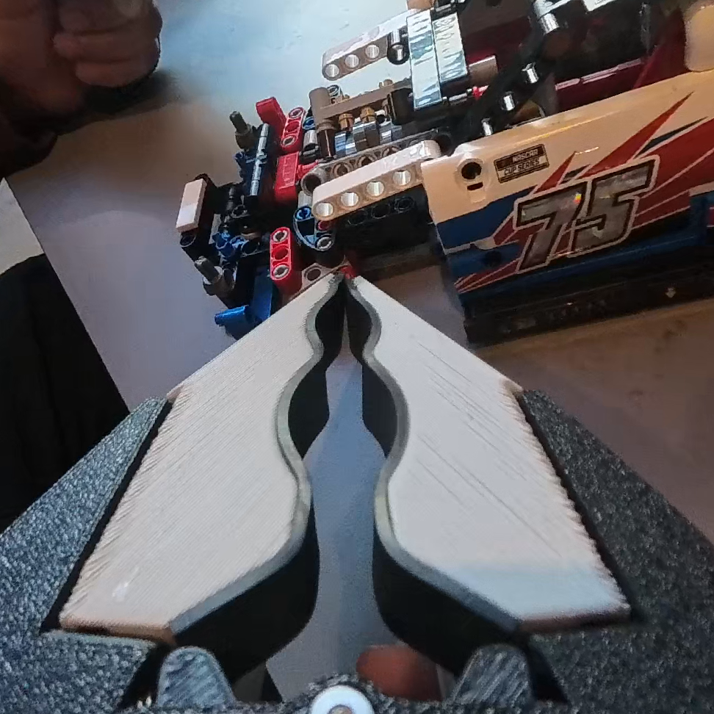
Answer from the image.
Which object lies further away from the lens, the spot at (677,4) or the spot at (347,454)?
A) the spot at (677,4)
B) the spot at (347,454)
B
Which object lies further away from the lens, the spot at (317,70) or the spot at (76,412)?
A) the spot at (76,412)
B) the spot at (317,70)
A
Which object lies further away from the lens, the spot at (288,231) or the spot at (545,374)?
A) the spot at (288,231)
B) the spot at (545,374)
A
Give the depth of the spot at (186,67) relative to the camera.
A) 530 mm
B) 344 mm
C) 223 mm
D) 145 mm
B
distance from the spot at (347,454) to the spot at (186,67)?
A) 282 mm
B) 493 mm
A
